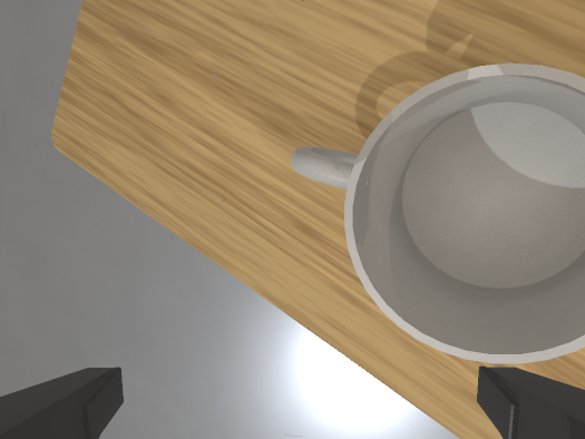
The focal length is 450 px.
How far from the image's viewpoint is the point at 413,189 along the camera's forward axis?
0.22m

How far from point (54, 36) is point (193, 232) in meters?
0.17

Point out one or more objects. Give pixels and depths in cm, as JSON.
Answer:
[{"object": "mug", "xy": [499, 212], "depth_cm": 20.3}]

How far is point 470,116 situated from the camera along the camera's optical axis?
0.20m

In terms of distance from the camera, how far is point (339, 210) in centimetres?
24.1

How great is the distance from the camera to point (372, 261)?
0.16m

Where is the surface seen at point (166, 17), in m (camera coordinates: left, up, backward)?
(0.075, 0.120, -0.272)

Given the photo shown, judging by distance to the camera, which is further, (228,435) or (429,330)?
(228,435)

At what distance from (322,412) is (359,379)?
0.113ft

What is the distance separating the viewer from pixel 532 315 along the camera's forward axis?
0.16 metres

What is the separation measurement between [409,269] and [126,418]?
0.872ft

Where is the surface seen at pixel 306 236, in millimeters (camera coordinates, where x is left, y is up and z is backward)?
(-8, -10, -251)

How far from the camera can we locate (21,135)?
345mm

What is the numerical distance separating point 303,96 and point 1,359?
367 mm

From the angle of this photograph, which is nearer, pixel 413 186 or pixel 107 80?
pixel 413 186

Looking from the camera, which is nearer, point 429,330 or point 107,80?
point 429,330

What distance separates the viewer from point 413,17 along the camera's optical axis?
0.21 meters

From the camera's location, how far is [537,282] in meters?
0.20
